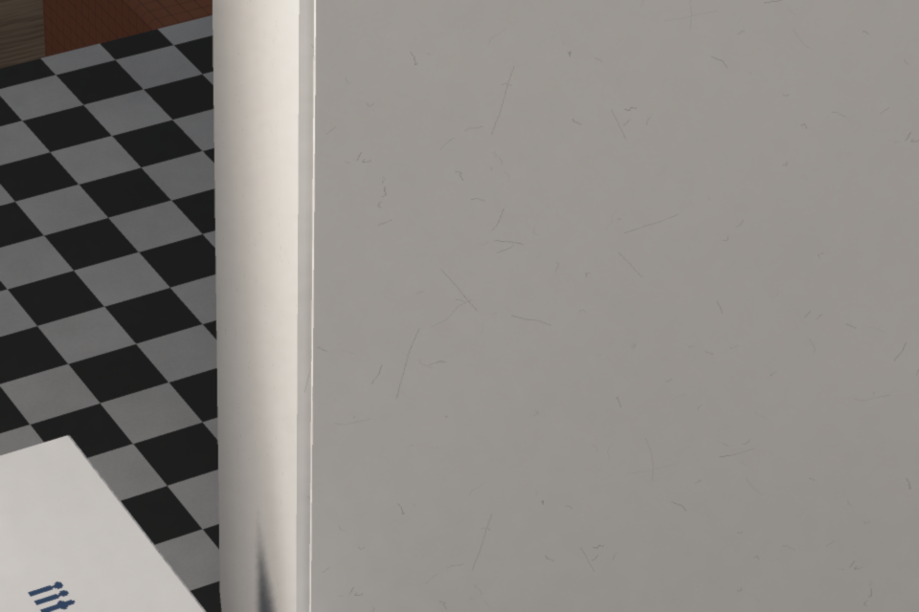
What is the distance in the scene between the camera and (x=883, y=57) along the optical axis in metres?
0.562

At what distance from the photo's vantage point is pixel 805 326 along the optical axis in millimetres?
593

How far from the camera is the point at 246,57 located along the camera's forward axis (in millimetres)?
712

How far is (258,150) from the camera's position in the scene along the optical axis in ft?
2.231

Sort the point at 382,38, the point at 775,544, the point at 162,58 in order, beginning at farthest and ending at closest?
the point at 162,58 > the point at 775,544 > the point at 382,38

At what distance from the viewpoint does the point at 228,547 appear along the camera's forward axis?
911 millimetres

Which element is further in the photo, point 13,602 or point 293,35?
point 13,602

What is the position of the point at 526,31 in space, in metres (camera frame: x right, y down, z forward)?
(0.011, -0.047, 0.550)

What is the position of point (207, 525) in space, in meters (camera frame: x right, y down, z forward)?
(-0.080, 0.069, 1.010)

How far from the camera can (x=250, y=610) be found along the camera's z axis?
80.0cm

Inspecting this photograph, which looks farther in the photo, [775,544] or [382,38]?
[775,544]

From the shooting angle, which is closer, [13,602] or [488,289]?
[488,289]

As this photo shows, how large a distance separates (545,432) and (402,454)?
1.06 inches

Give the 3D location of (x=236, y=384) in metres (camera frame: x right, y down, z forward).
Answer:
(-0.057, 0.020, 0.820)

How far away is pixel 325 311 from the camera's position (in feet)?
1.896

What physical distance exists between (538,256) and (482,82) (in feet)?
0.127

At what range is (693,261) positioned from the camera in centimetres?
58.2

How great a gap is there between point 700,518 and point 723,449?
1.7cm

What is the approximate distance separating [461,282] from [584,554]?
0.229 ft

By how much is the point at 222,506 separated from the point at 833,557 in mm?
343

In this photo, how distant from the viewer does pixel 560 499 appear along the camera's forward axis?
0.609 metres

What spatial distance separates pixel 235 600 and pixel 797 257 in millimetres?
330

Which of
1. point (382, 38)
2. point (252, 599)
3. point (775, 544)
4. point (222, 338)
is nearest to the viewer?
point (382, 38)
